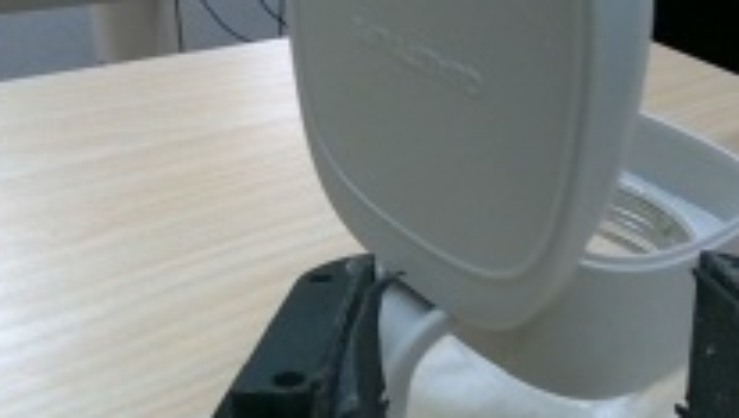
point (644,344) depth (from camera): 0.156 metres.
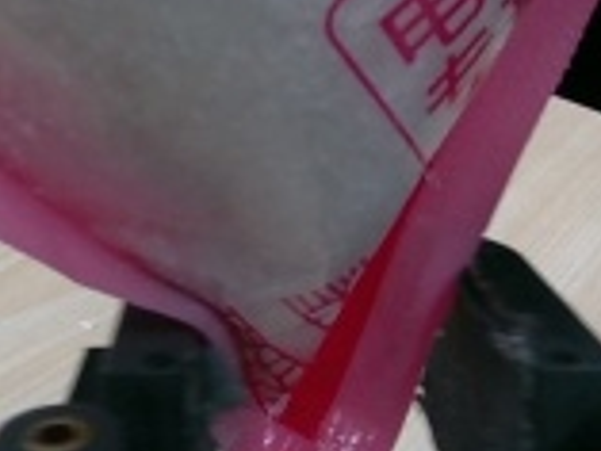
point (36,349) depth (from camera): 0.201 metres.
